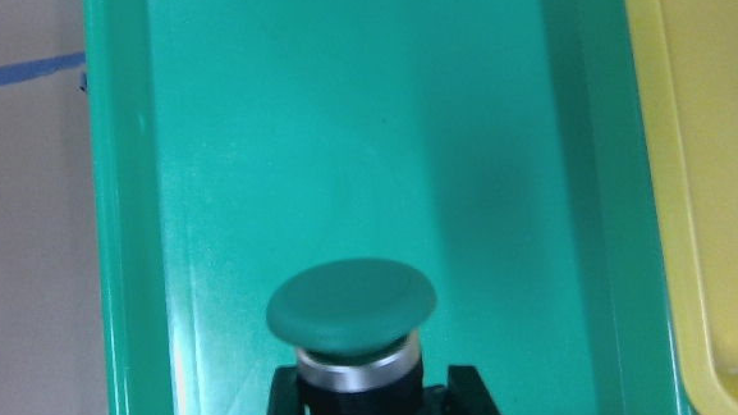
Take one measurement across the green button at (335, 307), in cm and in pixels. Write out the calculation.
True span ~ 3.8 cm
Edge pixels: (267, 307), (432, 307)
Span in the image = 432 - 267 = 165 px
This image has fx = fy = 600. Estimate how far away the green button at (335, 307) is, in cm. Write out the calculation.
Depth = focal length * true span / span in the image = 600 * 3.8 / 165 = 13.8 cm
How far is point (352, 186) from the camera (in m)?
0.284
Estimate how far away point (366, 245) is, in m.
0.282
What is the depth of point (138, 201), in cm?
27.8
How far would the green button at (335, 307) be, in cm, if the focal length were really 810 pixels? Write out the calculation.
Depth = focal length * true span / span in the image = 810 * 3.8 / 165 = 18.7 cm
